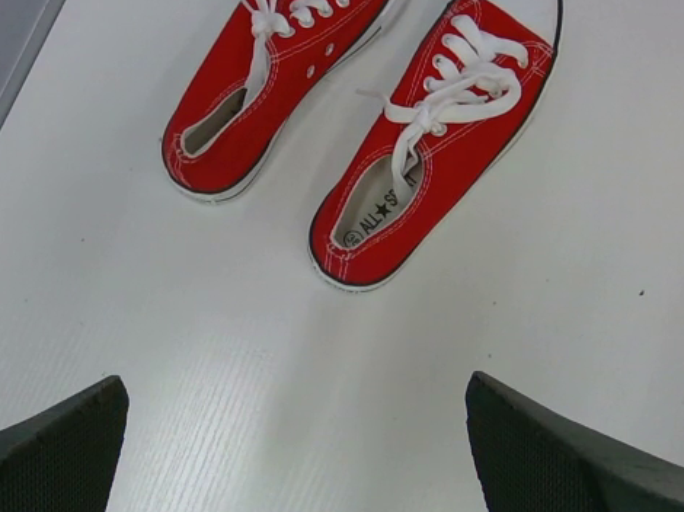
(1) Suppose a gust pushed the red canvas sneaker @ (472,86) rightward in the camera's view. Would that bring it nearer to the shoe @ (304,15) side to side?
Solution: No
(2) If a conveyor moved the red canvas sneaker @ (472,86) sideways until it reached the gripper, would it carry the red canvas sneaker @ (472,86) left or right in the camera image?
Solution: Left
